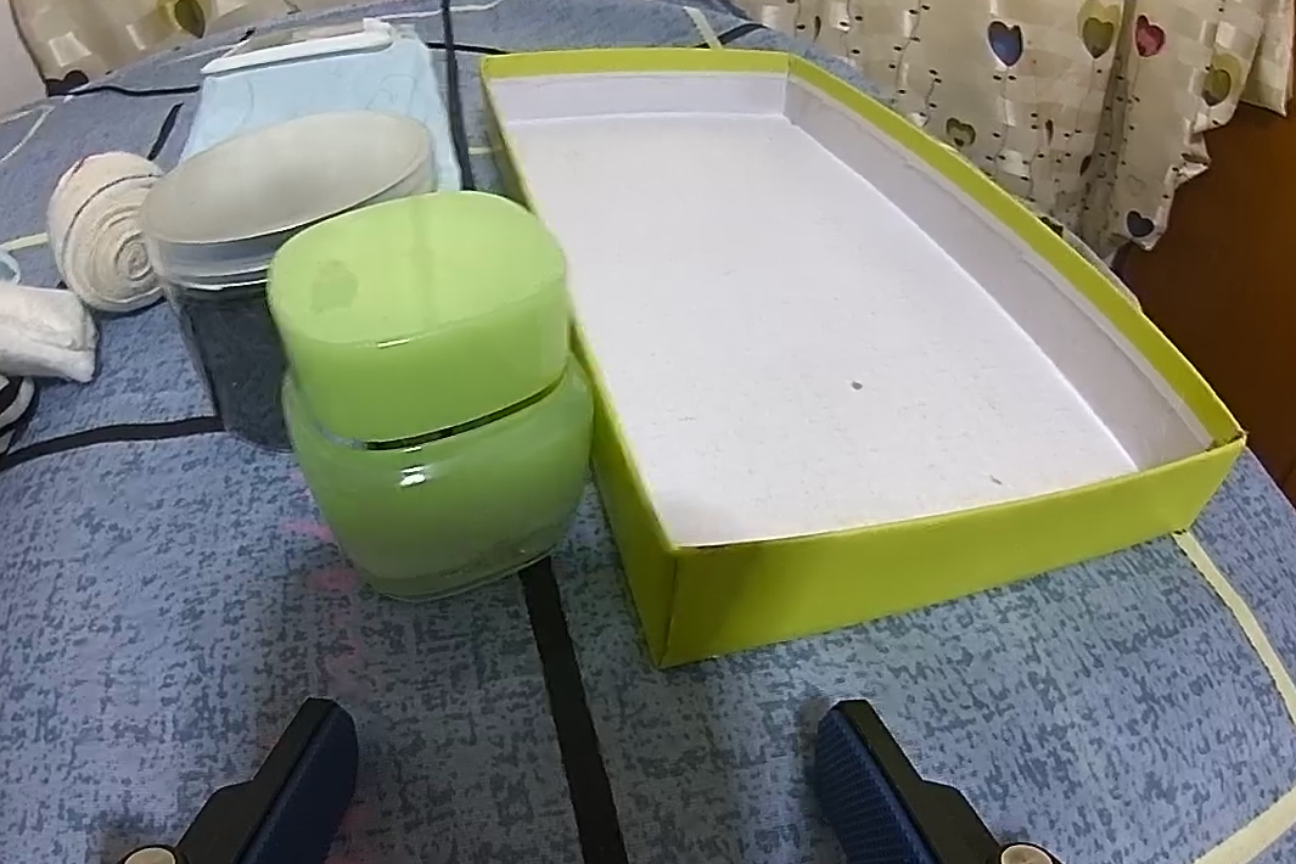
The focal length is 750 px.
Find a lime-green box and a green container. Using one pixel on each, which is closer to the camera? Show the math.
Lime-green box: at (871, 392), depth ≈ 17.7 cm
Green container: at (438, 398), depth ≈ 10.7 cm
Depths: 10.7 < 17.7
Closer to the camera: green container
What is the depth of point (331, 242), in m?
0.116
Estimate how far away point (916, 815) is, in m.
0.079
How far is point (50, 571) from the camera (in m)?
0.141
